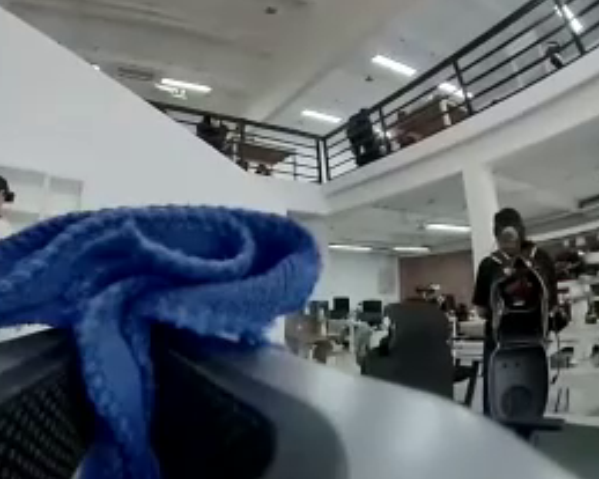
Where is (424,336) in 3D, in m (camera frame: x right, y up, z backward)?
(0.445, -0.339, -1.341)

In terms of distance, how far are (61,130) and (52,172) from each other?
1.182 feet

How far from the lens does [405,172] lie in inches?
166.44

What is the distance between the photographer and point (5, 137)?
181.0 cm

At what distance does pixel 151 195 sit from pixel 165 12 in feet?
13.641

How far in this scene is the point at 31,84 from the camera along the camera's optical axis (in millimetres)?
1971

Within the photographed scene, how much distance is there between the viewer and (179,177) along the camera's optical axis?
267.5 centimetres

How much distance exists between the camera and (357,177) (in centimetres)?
470.5

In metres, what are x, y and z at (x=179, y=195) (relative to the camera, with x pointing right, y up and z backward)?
(-0.920, 0.330, -2.652)

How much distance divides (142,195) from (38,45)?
1656 mm

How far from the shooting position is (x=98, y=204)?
221.0cm

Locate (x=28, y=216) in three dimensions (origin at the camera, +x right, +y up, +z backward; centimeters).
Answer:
(-177.9, 8.2, -188.4)

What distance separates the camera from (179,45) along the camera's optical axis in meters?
5.535

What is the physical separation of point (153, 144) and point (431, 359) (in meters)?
2.329

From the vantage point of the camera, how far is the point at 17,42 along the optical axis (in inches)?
75.73

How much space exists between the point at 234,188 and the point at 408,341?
2091 millimetres

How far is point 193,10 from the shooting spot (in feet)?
15.742
